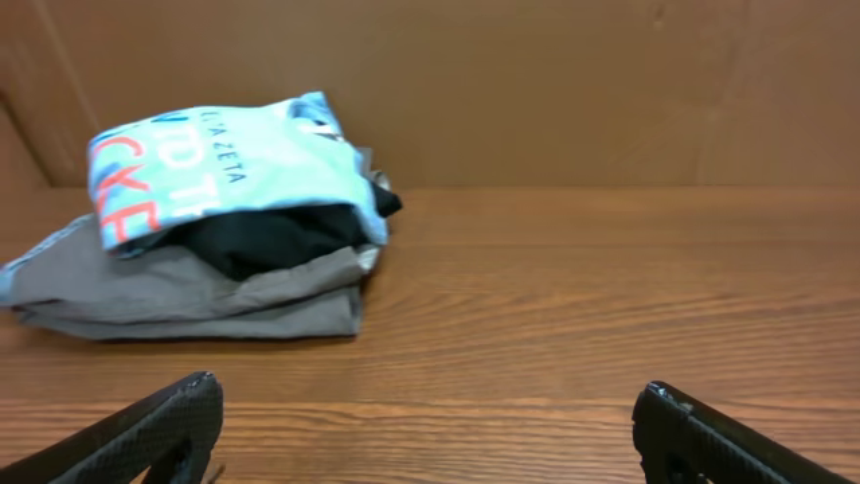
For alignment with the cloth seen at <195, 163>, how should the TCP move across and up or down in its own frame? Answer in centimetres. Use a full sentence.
The in-plane displacement from the gripper axis to the cloth seen at <195, 163> amounts to 19.3 centimetres left and 2.5 centimetres down.
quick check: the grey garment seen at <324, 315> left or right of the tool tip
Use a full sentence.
To bring the tool in line with the grey garment seen at <324, 315>, nudge it left.
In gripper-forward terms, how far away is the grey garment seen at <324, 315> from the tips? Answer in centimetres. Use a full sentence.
For the fingertips to be even with the grey garment seen at <324, 315>, the arm must advance 20.8 centimetres.
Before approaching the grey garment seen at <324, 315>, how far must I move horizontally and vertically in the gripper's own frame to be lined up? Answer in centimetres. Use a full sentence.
The sideways and vertical offset from the gripper's axis to the grey garment seen at <324, 315> is 8.4 centimetres left and 12.6 centimetres down.
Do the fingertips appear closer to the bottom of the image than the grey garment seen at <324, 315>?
Yes.
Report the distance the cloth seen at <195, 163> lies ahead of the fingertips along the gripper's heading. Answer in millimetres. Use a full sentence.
For the fingertips to be even with the cloth seen at <195, 163>, the arm must advance 276 millimetres.
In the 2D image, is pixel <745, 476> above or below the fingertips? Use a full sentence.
Pixel <745, 476> appears below the fingertips in the 2D image.
